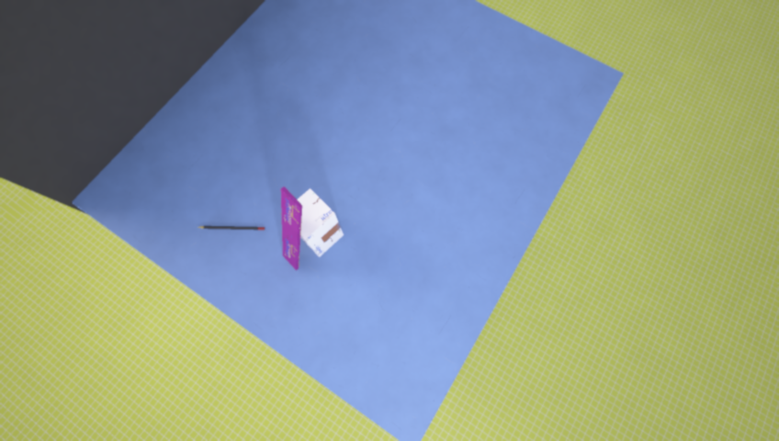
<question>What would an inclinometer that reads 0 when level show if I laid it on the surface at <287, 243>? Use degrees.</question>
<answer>72</answer>
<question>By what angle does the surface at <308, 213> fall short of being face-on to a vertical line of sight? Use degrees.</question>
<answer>0</answer>
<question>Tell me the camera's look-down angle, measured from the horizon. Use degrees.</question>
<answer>73</answer>
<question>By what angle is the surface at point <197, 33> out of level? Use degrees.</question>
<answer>90</answer>
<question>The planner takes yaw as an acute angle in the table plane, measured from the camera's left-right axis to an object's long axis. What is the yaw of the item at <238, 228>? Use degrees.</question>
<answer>1</answer>
